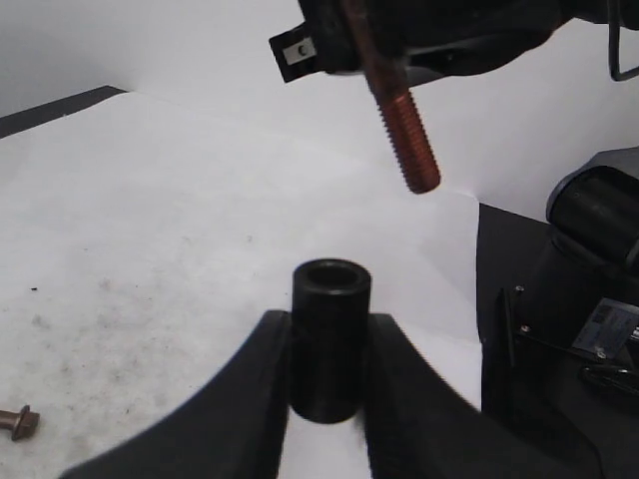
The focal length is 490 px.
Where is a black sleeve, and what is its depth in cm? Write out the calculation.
Position in the image: (330, 329)
Opposite edges: (326, 423), (332, 259)
Span in the image = √((332 - 326)² + (423 - 259)²) = 164 px
Real span ≈ 3.7 cm
Distance = focal length · real span / span in the image = 490 · 3.7 / 164 = 11.1 cm
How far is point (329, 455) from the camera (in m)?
0.328
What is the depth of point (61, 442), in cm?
30.0
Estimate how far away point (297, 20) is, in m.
0.710
